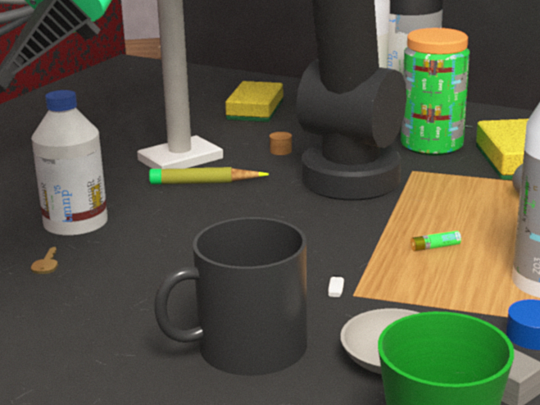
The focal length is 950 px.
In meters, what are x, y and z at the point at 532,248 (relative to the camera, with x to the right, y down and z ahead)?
(0.237, 0.041, 0.850)

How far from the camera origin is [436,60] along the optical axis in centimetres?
113.0

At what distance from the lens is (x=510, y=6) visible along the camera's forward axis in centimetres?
143.9

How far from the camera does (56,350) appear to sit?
0.81 m

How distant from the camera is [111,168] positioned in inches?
46.15

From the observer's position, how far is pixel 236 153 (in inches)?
47.56

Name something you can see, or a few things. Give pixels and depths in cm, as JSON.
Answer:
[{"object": "battery", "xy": [435, 241], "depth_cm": 94.8}, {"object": "cylinder", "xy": [280, 143], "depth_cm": 119.4}]

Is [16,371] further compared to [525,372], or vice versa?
[16,371]

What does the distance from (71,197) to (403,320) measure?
0.45 metres

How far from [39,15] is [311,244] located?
411 mm

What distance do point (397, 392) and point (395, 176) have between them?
1.600 feet

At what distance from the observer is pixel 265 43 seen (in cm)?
167.2

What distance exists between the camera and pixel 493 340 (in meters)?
0.65

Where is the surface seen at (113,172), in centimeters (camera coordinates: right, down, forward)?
(-19.1, -3.7, 116.0)

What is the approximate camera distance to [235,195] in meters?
1.09

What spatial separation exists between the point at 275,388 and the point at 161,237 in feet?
0.97
